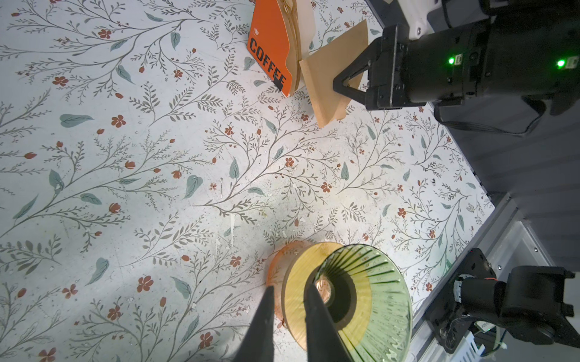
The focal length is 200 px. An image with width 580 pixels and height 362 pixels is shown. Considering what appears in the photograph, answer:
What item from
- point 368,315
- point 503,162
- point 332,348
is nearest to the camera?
point 332,348

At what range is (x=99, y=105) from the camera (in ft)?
0.889

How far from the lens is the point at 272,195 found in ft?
1.040

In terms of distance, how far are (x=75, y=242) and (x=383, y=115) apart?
0.529 metres

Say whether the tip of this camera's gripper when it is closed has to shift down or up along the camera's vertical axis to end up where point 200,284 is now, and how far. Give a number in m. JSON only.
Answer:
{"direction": "down", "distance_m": 0.072}

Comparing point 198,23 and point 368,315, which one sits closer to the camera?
point 368,315

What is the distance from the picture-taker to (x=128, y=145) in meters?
0.270

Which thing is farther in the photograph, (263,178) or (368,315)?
(263,178)

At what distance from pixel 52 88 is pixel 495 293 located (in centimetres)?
69.6

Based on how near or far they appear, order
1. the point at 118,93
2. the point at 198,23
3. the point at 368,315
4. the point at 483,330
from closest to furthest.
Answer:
the point at 368,315, the point at 118,93, the point at 198,23, the point at 483,330

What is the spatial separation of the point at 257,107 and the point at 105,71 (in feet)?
0.698

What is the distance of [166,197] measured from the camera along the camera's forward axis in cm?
26.9

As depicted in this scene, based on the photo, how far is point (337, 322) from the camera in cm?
20.2

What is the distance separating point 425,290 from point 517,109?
1.385ft

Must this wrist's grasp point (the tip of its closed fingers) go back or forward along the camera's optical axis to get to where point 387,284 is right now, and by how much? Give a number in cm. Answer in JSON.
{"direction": "forward", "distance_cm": 9.3}

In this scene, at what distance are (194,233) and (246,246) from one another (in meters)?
0.071

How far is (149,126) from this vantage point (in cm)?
28.4

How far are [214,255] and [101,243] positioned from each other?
12.7 cm

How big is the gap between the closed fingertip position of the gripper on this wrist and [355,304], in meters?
0.151

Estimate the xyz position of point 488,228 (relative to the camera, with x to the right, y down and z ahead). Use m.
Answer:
(0.448, 0.100, 0.458)

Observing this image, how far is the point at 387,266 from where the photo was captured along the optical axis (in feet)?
0.593

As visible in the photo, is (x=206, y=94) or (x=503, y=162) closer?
(x=206, y=94)

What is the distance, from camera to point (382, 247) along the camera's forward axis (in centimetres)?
35.7

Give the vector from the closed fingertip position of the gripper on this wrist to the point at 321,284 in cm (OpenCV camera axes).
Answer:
(3.6, 5.4, 12.8)

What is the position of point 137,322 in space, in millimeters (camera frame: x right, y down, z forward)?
(-172, 149, 229)

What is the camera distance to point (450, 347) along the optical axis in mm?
339

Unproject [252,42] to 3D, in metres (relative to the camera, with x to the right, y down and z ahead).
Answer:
(-0.065, -0.223, 0.349)
